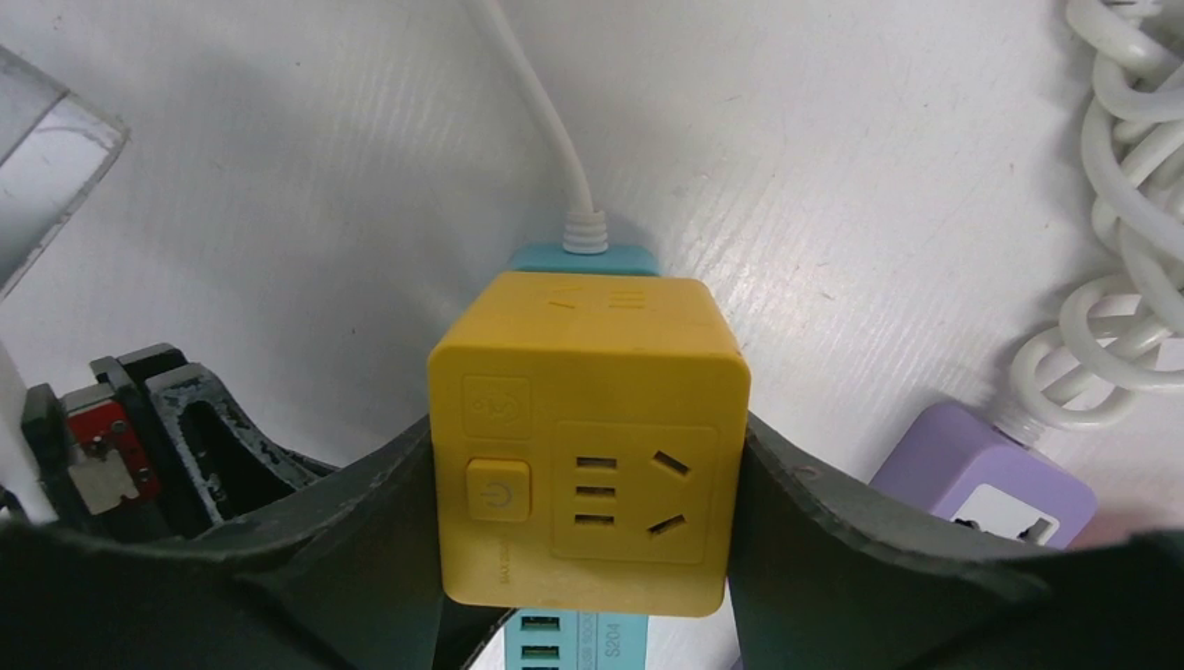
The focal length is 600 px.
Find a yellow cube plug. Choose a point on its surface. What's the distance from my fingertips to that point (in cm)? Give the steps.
Where the fingertips would meet: pixel (587, 412), depth ≈ 14.9 cm
Yellow cube plug: pixel (587, 405), depth ≈ 10.7 cm
Ahead = object depth − fingertip depth = 10.7 − 14.9 = -4.2 cm
Right of the fingertips ≈ 0.0 cm
Down from the fingertips ≈ -0.6 cm
Distance = √(ahead² + right² + down²) = √((-4.2)² + 0.0² + (-0.6)²) = 4.2 cm
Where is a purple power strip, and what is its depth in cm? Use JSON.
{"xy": [978, 482], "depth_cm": 19.7}
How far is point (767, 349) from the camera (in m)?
0.215
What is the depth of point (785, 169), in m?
0.198
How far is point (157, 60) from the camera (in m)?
0.178
